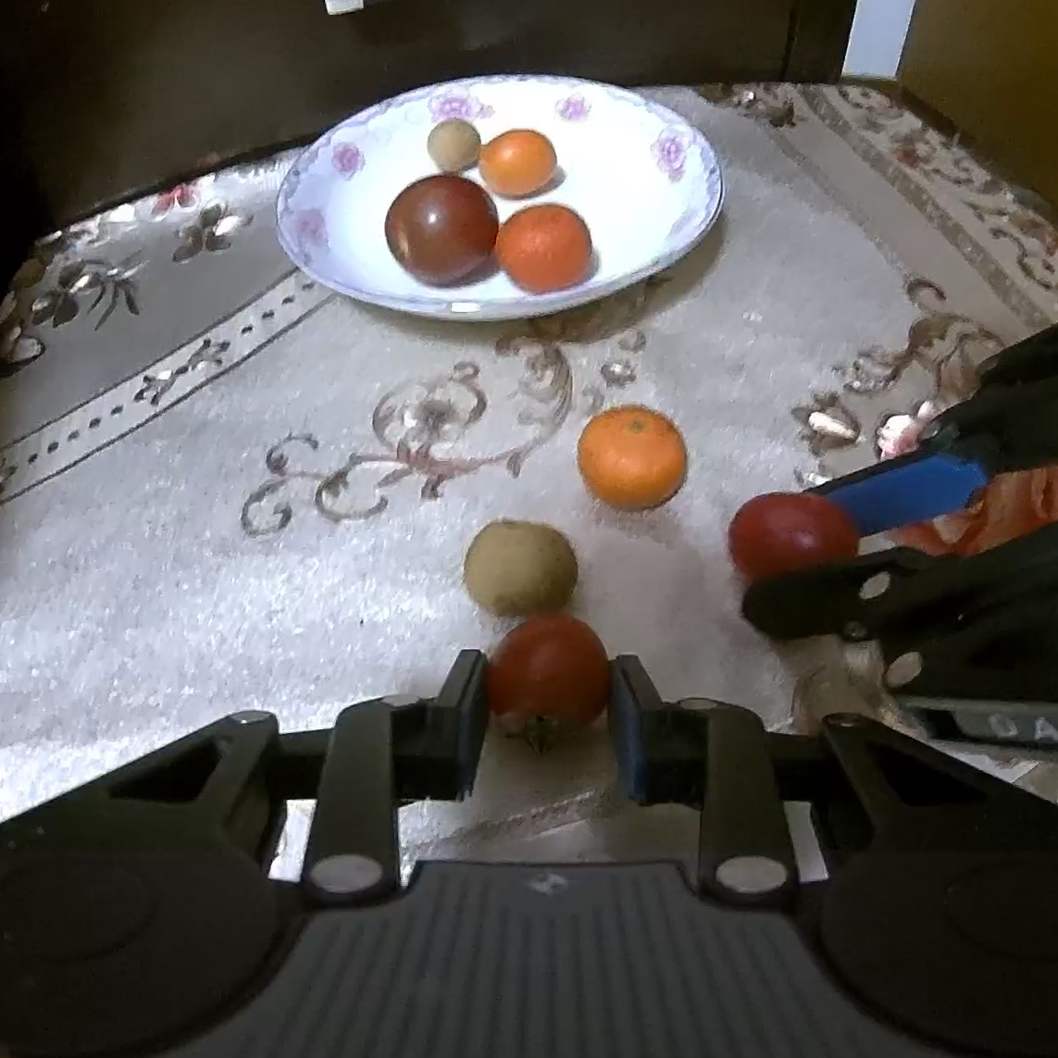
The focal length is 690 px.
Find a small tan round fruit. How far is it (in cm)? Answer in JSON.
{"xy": [518, 566], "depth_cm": 17.3}
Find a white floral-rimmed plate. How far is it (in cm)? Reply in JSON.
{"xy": [641, 173], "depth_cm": 27.8}
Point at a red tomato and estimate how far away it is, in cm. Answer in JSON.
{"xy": [780, 532], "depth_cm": 16.8}
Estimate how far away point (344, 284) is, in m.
0.217
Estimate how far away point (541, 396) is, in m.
0.228
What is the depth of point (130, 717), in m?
0.164
